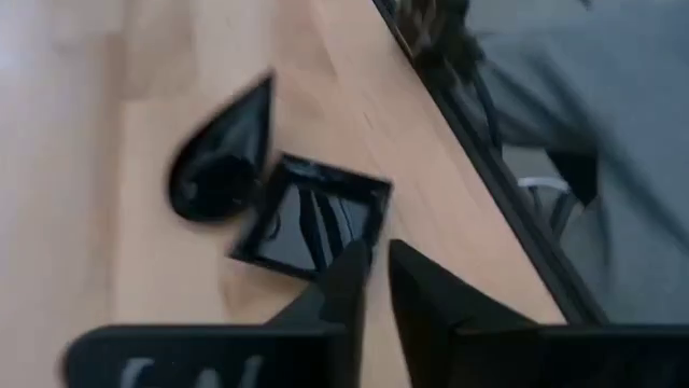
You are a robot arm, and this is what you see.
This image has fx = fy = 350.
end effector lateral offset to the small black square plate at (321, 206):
2.4cm left.
